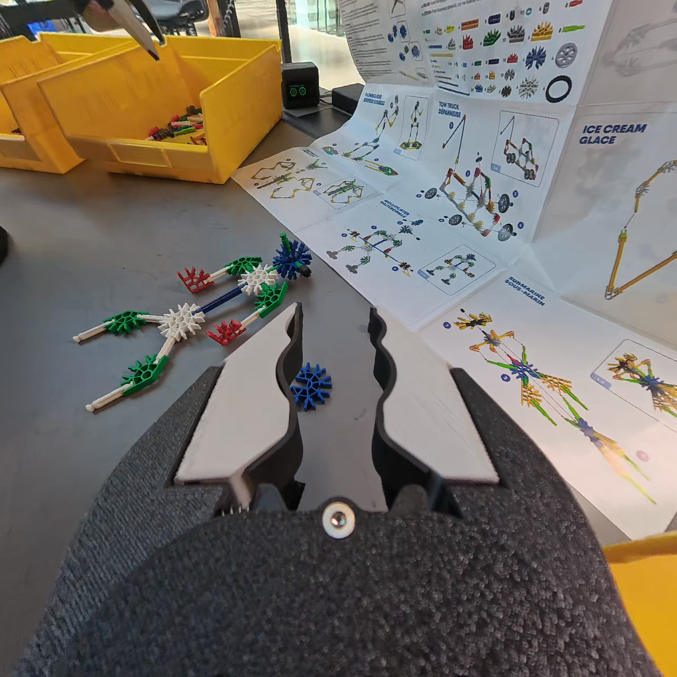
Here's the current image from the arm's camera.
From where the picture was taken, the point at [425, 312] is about 26.1 cm away.
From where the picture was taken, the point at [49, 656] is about 4.0 cm away.
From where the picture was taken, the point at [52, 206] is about 36.6 cm away.
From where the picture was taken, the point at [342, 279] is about 28.7 cm away.
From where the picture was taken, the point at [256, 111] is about 43.4 cm away.
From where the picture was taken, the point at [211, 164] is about 35.9 cm away.
